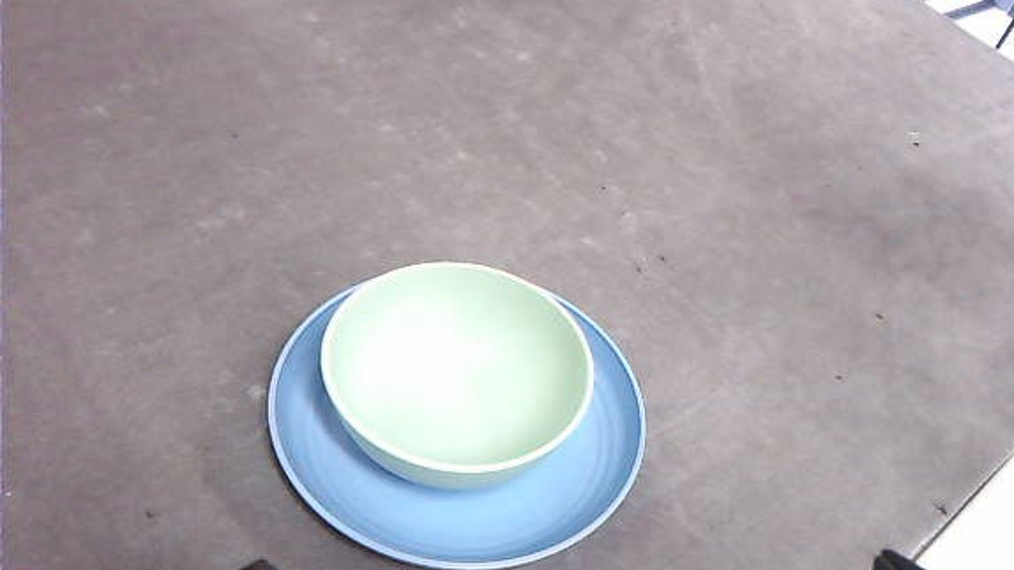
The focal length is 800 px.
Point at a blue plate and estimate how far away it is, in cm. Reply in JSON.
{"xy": [520, 521], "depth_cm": 41.3}
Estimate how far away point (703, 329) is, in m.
0.537
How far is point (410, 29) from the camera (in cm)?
68.7
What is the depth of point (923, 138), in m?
0.761
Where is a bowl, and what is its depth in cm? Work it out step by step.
Pixel: (456, 367)
Edges: (344, 426), (569, 314)
Span in the image = √((569 - 344)² + (426 - 314)²) = 251 px
Real span ≈ 13.5 cm
Depth = focal length × real span / span in the image = 800 × 13.5 / 251 = 43.0 cm
